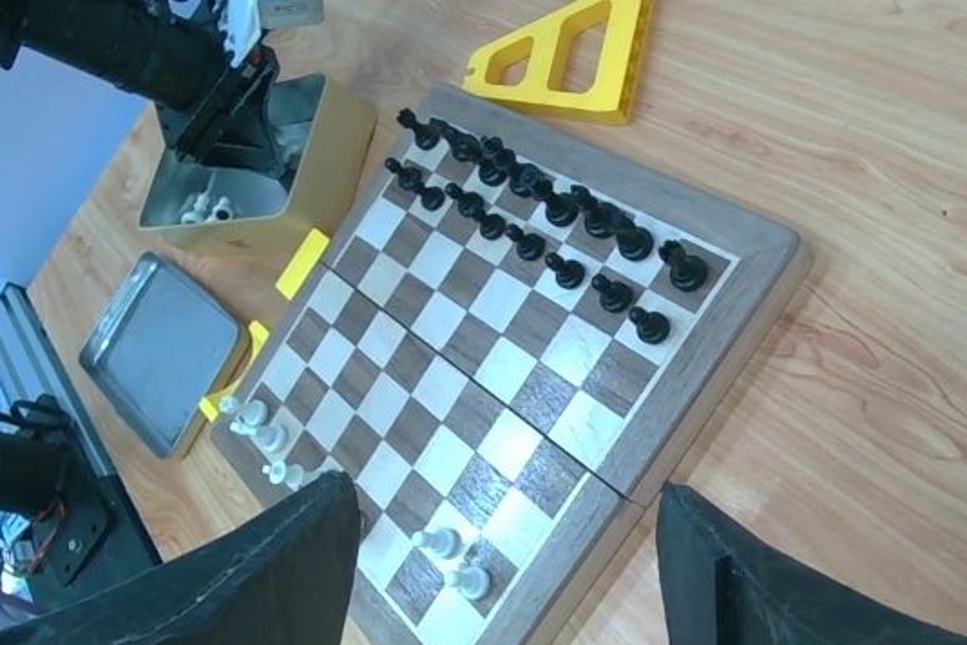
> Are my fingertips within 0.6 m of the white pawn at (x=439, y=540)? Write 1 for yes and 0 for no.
1
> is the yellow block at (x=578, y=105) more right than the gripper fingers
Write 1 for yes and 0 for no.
1
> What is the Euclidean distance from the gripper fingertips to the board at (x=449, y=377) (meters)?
0.289
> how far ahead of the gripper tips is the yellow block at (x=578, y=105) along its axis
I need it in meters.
0.342
